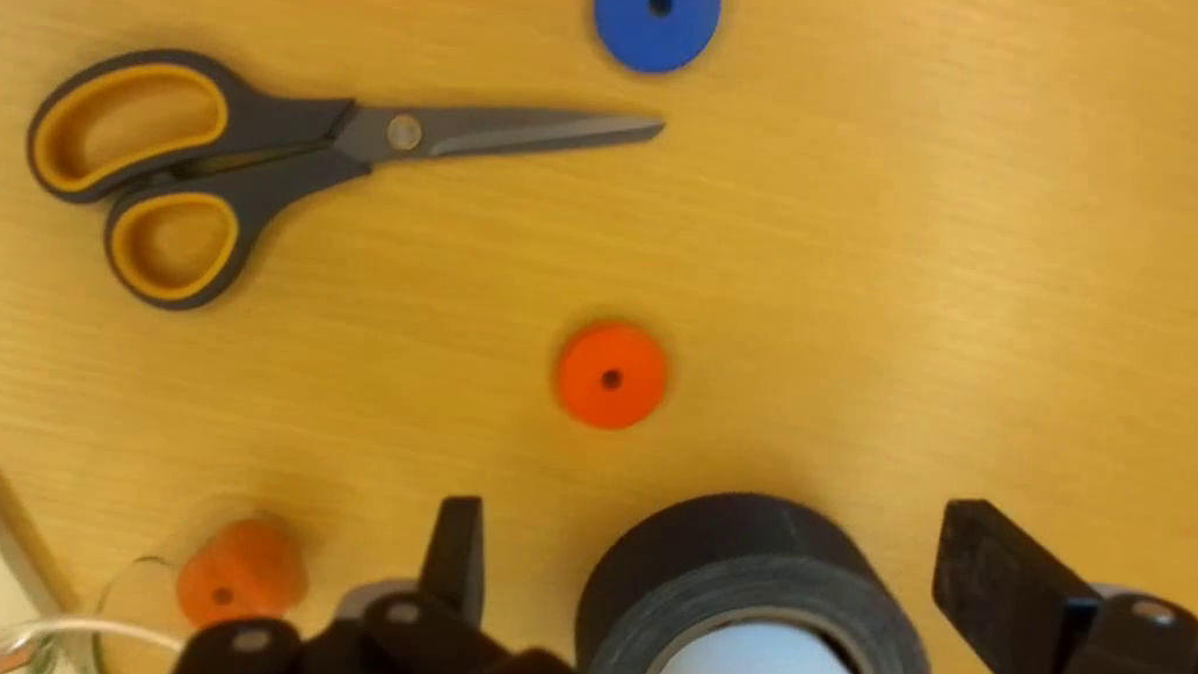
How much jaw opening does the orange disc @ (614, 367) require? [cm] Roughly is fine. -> around 4 cm
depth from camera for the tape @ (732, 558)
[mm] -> around 273 mm
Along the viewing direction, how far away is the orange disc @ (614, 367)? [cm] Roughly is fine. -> around 29 cm
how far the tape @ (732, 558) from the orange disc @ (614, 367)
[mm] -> around 74 mm
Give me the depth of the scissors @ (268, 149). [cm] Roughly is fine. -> around 27 cm
